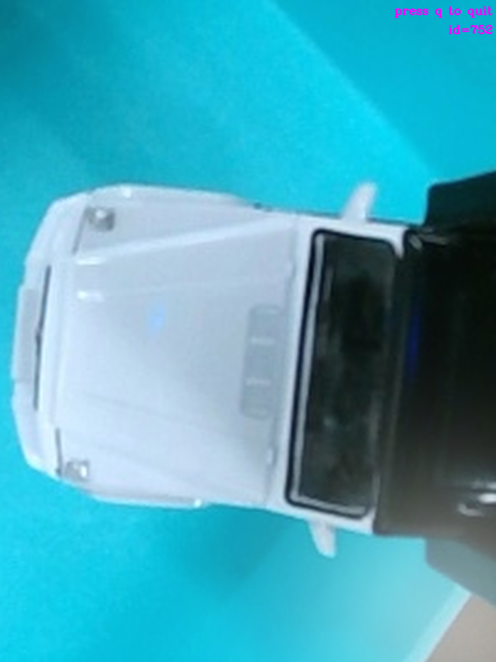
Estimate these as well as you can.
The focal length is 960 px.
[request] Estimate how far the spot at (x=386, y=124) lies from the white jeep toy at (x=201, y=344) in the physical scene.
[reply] 0.261m
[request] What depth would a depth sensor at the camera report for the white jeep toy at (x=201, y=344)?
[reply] 0.144m
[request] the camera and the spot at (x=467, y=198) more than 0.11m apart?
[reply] yes
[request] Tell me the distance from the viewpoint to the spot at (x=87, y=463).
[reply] 0.145m
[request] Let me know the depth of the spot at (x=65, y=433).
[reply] 0.144m
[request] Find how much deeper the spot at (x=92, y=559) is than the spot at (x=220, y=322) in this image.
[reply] 0.159m
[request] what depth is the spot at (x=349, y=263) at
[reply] 0.142m
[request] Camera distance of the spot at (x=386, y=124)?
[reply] 0.384m
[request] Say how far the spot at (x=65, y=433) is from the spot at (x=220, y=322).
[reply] 0.029m
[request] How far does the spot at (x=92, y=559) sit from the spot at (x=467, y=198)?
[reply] 0.201m
